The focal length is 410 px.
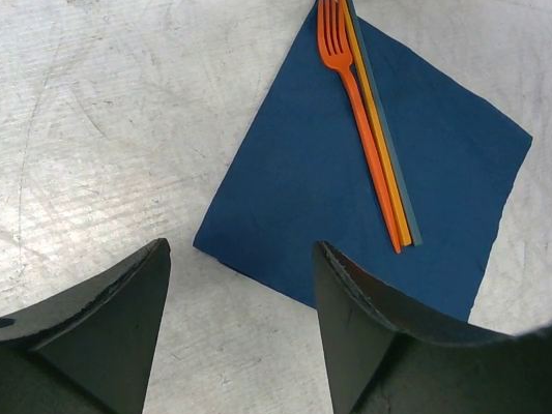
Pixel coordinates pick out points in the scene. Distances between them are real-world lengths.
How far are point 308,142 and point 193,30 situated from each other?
4.05 inches

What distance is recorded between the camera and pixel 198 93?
25.3 centimetres

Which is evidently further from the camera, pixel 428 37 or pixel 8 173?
pixel 428 37

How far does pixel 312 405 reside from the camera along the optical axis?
261 mm

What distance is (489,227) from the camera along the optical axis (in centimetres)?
31.0

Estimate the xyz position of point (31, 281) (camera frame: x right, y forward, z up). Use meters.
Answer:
(-0.135, 0.218, -0.041)

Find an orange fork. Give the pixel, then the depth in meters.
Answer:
(354,98), 0.276 meters

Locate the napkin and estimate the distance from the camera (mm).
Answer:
(289,176), 266 mm

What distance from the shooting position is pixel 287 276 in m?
0.260

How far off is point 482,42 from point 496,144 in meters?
0.082

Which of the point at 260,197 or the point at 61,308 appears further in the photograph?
the point at 260,197

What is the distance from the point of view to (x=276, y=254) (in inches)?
10.18

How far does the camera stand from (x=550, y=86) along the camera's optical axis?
34.1 cm

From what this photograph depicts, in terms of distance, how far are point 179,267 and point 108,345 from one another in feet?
0.515

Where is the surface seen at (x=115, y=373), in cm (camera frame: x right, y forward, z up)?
(-3.7, 9.1, -3.8)

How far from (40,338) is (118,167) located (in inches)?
7.39

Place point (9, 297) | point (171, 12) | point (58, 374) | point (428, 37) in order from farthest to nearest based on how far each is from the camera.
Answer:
1. point (428, 37)
2. point (171, 12)
3. point (9, 297)
4. point (58, 374)

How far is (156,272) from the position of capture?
5.01 inches

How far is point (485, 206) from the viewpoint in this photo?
31.1cm
